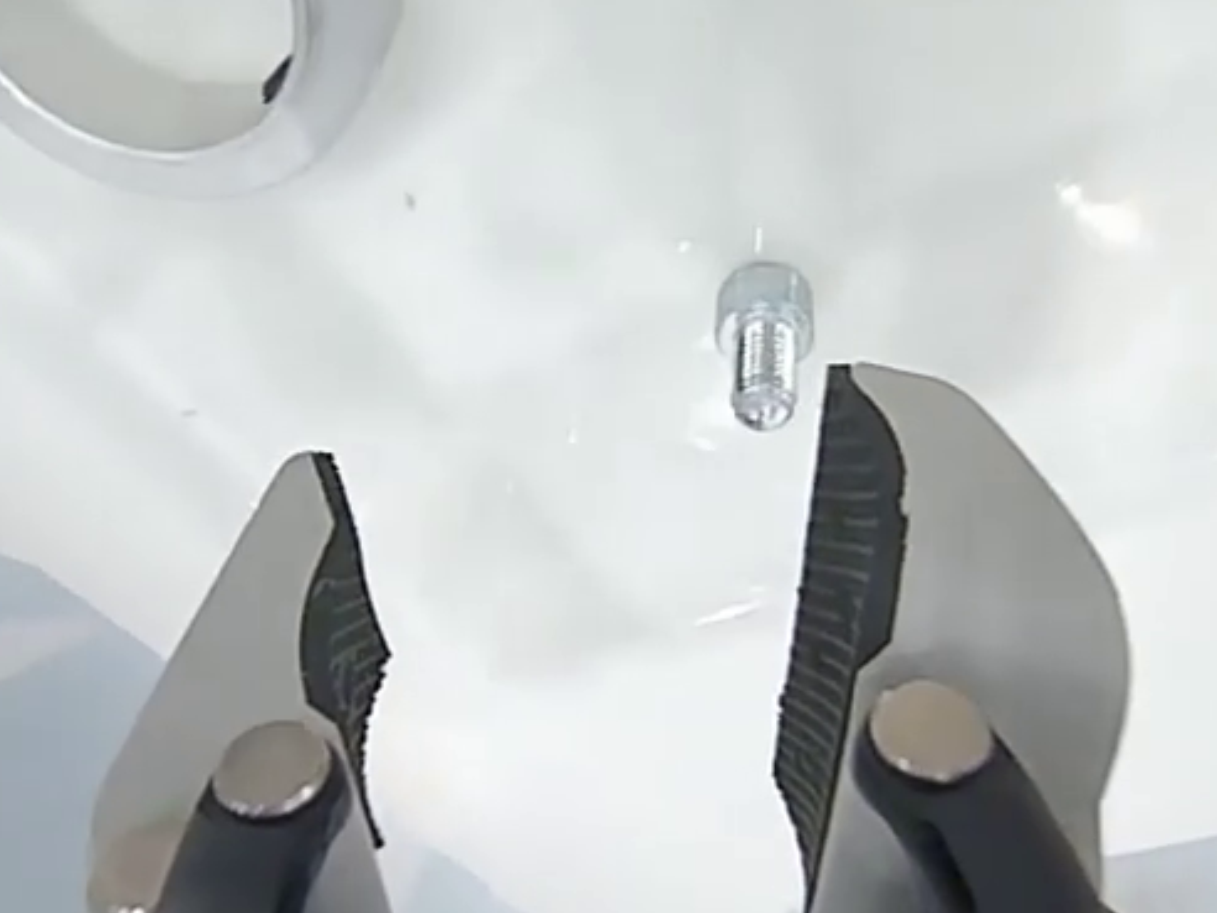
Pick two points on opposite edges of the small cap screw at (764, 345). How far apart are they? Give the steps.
Real size ≈ 2.2 cm
Edges: (764, 258), (764, 431)
Size in the image = 431 - 258 = 173 px
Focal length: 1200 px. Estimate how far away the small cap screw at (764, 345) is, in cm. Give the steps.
Distance = focal length × real size / size in the image = 1200 × 2.2 / 173 = 15.3 cm
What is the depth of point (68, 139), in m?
0.133
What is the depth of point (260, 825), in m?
0.084
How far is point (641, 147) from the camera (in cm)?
13.9
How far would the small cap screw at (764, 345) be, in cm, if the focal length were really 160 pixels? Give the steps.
Distance = focal length × real size / size in the image = 160 × 2.2 / 173 = 2.0 cm
